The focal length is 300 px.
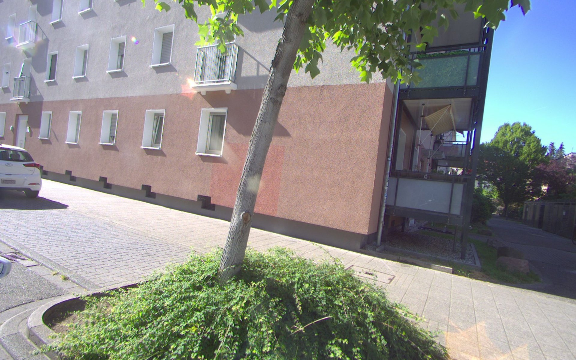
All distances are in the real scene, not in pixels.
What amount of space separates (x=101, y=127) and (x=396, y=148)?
452 inches

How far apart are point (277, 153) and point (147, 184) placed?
548 centimetres

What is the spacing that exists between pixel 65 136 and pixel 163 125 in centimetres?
689

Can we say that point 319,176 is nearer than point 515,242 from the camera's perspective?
Yes

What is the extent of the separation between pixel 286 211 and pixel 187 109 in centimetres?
487

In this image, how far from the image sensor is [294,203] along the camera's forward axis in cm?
746

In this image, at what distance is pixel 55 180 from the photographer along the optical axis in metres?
14.4

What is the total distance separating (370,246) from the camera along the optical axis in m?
7.28

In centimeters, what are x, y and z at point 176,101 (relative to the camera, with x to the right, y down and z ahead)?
(-378, -278, 990)

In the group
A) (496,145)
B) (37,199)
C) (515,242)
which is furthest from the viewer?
(496,145)

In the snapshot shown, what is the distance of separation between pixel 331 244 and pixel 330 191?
123cm

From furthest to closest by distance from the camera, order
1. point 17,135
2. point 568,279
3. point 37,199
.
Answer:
point 17,135, point 37,199, point 568,279

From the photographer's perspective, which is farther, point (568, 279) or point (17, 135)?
point (17, 135)

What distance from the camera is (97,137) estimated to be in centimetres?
1225

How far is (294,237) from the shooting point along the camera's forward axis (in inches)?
299

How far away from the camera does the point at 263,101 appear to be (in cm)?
228

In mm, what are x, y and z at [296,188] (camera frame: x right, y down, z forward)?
(174, 16, 7468)

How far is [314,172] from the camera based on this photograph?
7.23m

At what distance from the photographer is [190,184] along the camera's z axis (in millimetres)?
9371

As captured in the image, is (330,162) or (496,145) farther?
(496,145)

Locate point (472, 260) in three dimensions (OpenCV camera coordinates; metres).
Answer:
(4.35, 1.65, 7.01)

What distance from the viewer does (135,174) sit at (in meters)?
10.8

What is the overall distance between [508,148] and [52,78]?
49.1 meters
